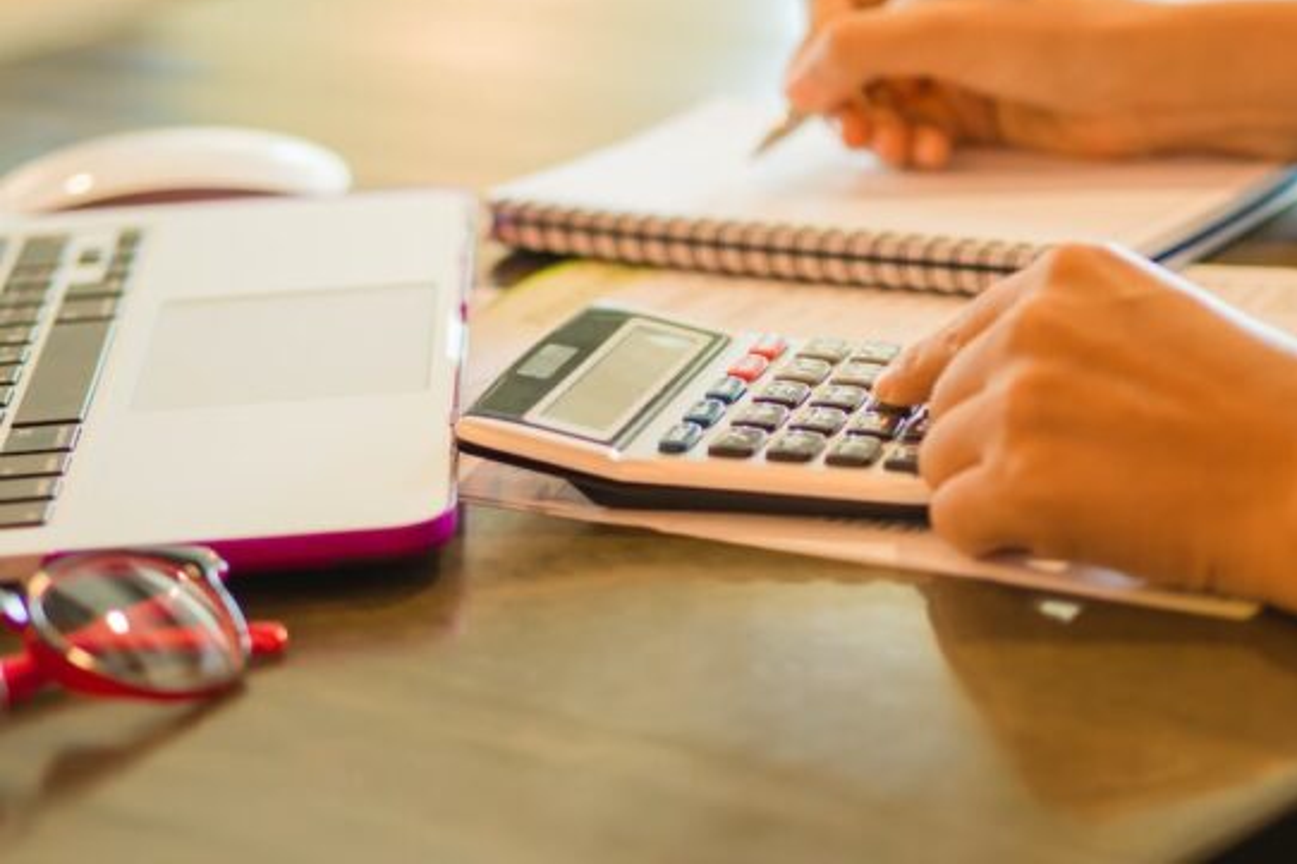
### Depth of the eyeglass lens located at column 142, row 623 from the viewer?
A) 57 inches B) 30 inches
B

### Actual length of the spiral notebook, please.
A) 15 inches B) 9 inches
B

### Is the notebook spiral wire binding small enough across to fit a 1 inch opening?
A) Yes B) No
A

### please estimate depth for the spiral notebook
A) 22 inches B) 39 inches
B

